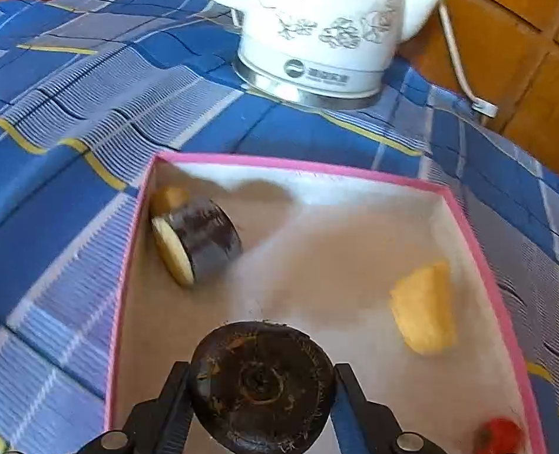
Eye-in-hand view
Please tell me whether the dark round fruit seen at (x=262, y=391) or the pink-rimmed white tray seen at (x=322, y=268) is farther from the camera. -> pink-rimmed white tray
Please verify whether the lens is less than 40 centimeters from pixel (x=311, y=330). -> Yes.
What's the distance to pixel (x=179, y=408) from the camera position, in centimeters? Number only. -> 8.3
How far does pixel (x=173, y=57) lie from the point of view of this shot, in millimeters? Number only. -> 331
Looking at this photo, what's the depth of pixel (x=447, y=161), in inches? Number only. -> 11.9
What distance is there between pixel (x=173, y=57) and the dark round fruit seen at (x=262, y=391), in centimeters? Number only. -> 34.0
